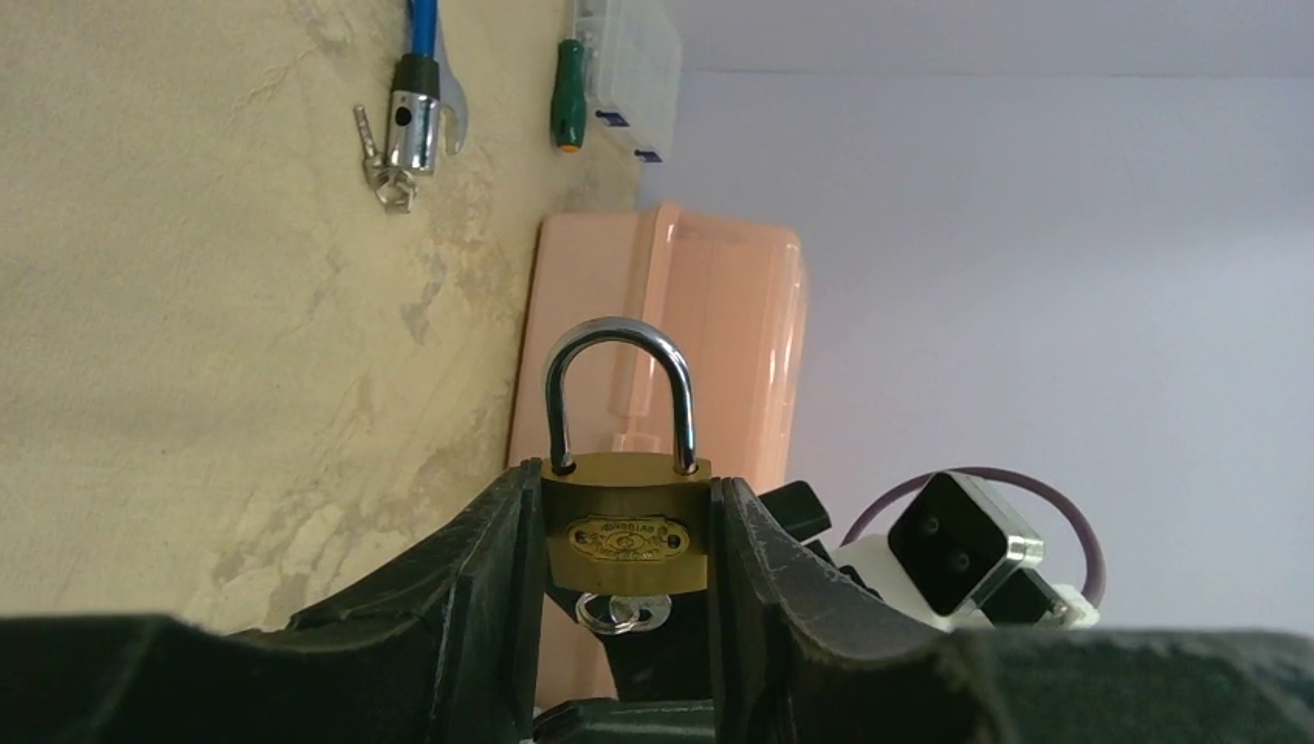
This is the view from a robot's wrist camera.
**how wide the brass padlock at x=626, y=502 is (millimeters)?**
30 mm.

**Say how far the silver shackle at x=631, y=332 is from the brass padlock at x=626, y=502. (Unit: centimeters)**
3.3 cm.

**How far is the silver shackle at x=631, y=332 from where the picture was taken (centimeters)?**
12.9 cm.

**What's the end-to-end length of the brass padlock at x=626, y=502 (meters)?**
0.055 m.

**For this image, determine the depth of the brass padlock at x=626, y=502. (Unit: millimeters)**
131 mm.

